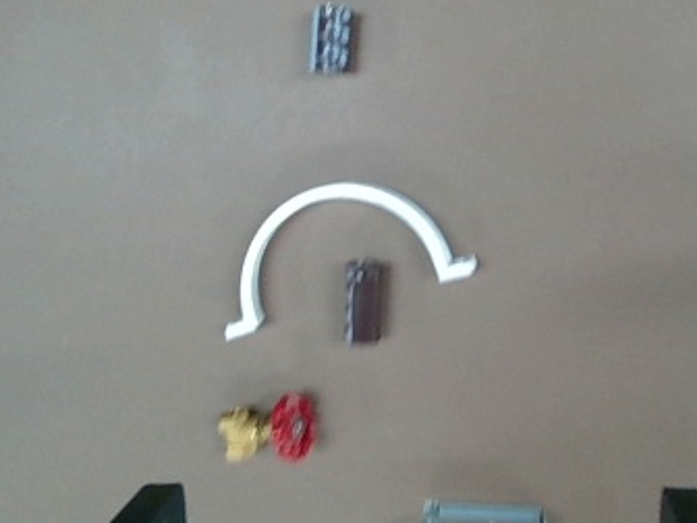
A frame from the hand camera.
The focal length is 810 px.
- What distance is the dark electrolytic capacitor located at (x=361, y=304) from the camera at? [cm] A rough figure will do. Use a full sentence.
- The camera sees the dark electrolytic capacitor located at (x=361, y=304) at a depth of 62 centimetres.
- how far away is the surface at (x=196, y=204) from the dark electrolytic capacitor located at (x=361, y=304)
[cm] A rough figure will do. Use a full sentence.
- A string stretched from the dark electrolytic capacitor located at (x=361, y=304) to the surface at (x=196, y=204) would measure 15 centimetres.
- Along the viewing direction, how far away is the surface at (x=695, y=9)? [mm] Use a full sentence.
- In camera coordinates, the surface at (x=695, y=9) has a depth of 561 millimetres.
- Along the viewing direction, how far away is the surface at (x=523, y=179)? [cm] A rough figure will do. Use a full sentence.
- Seen from the camera, the surface at (x=523, y=179) lies at a depth of 61 centimetres.
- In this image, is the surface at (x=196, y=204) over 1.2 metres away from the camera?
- No
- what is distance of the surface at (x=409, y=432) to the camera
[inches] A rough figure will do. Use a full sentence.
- Measured from the camera, the surface at (x=409, y=432) is 26 inches away.
